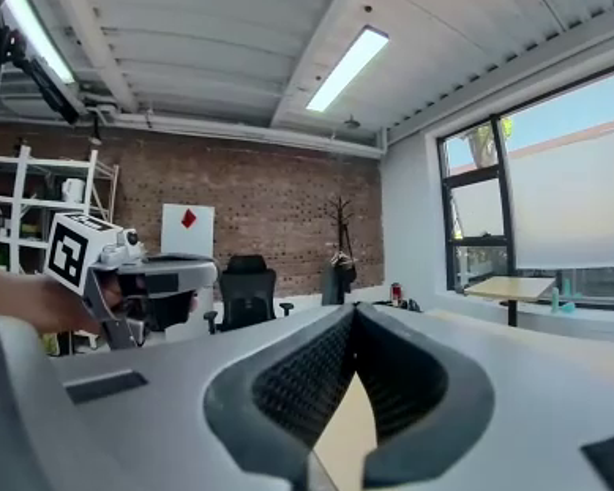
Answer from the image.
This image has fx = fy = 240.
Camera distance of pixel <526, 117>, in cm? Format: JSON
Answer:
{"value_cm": 165.9}
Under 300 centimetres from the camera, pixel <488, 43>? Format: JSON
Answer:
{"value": true}
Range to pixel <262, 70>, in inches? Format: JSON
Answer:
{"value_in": 81.9}
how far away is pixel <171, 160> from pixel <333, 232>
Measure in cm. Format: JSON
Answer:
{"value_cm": 251.7}
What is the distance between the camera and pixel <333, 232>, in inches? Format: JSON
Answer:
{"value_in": 144.6}
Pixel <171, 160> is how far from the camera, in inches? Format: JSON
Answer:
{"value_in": 116.3}
